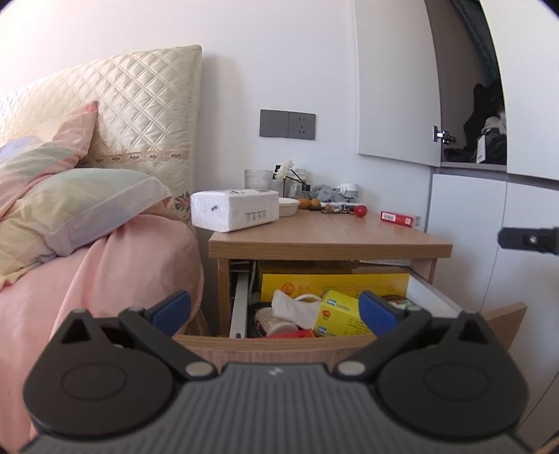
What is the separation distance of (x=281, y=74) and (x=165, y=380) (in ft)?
2.705

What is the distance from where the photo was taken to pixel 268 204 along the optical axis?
44.2 cm

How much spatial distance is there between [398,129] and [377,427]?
35.15 inches

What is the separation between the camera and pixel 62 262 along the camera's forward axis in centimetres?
23.4

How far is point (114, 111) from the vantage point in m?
0.530

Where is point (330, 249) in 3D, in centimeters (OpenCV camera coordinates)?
(7.2, 2.3, 35.0)

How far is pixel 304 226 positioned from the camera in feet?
1.484

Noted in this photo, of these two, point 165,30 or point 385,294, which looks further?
point 165,30

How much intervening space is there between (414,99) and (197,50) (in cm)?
72.1

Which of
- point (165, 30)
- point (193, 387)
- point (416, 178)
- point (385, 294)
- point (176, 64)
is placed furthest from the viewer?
point (416, 178)

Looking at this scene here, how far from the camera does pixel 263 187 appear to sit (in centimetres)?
65.6

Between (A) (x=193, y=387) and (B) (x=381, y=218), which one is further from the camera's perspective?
(B) (x=381, y=218)

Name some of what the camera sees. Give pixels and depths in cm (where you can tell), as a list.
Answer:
- white tissue pack [234,210]: 37.1 cm
- smaller yellow carton [341,314]: 30.5 cm
- yellow box [332,285]
- crumpled tissue [293,307]: 34.1 cm
- red ball [361,211]: 58.4 cm
- red cigarette pack [400,218]: 51.4 cm

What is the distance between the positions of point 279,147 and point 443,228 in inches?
24.33

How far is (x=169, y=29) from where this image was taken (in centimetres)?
59.4

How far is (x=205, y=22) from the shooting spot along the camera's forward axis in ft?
1.991

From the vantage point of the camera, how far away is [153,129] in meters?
0.558

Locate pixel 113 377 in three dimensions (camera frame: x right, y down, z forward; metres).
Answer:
(-0.041, 0.036, 0.047)
